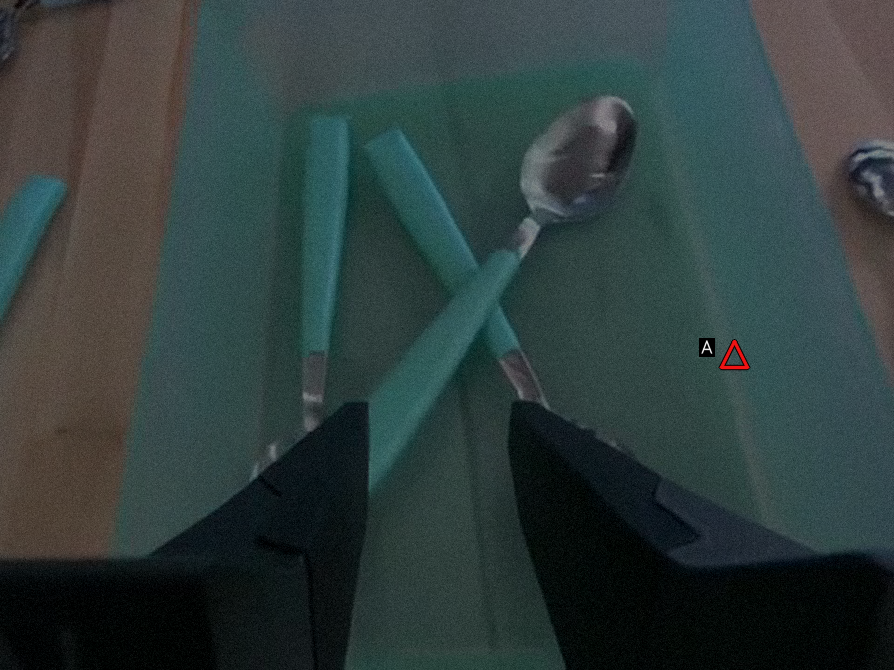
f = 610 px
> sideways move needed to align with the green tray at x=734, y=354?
10.5 centimetres right
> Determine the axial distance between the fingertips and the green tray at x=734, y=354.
9.5 centimetres
